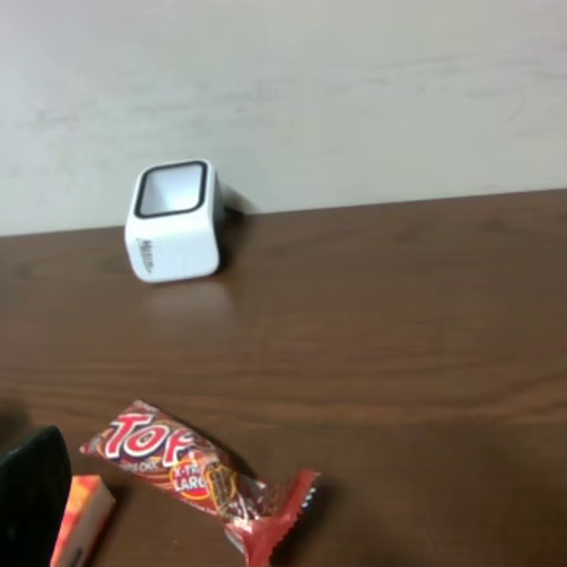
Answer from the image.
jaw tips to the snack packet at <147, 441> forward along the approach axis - 152 millimeters
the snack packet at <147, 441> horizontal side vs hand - left
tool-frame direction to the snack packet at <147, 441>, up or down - down
